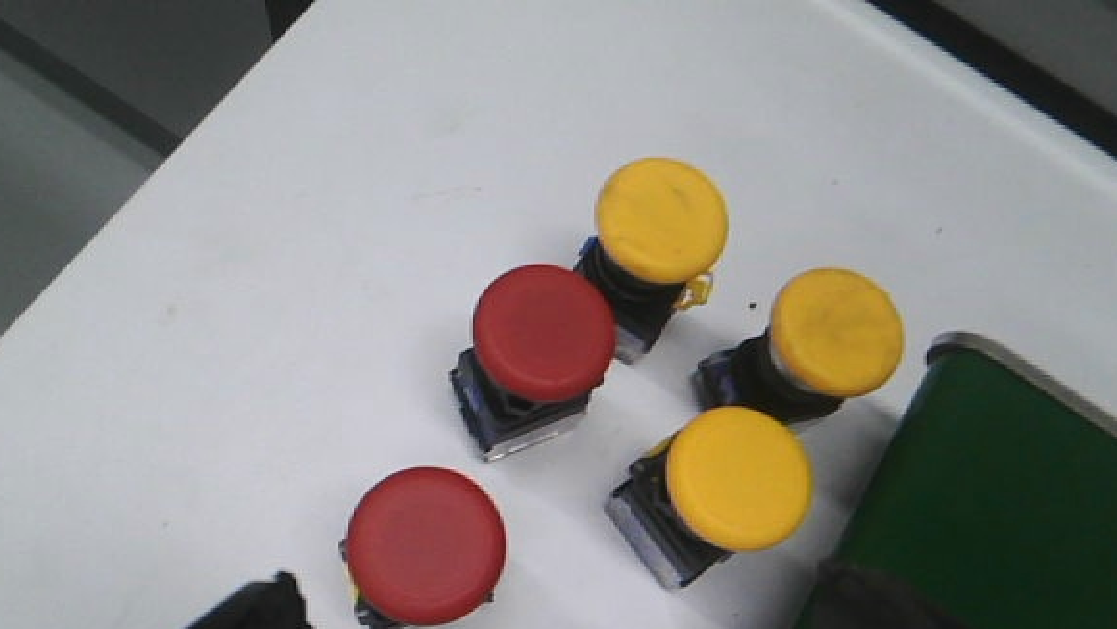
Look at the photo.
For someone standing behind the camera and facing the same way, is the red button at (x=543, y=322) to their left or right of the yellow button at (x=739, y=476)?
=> Left
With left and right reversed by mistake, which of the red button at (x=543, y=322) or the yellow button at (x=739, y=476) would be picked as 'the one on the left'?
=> The yellow button
